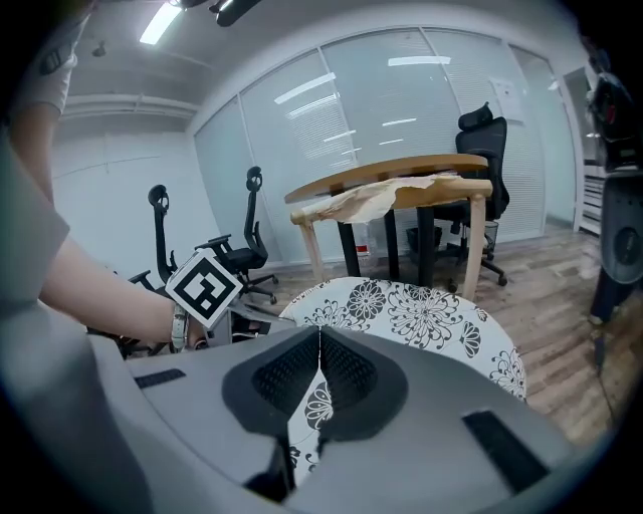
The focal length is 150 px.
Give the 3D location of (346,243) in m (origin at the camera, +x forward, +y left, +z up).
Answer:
(0.801, -0.126, 0.058)

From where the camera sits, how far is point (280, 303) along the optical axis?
115.5 cm

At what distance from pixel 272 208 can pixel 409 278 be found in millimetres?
1578

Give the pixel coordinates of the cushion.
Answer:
(421, 310)

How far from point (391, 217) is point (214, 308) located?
1.03 metres

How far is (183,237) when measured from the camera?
1.68 meters

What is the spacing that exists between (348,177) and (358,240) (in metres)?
1.09

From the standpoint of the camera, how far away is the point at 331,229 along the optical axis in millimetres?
1562

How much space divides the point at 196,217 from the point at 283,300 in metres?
1.91

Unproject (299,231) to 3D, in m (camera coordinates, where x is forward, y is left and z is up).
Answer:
(1.707, 0.258, 0.262)

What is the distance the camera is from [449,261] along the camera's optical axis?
1.05m

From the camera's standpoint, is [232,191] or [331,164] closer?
[331,164]

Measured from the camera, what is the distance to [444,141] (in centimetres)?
89.5

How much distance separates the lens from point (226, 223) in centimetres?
201.9

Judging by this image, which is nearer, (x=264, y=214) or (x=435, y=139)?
(x=435, y=139)

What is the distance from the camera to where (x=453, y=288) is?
0.75 metres

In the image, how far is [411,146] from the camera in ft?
3.35

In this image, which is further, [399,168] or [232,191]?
[232,191]
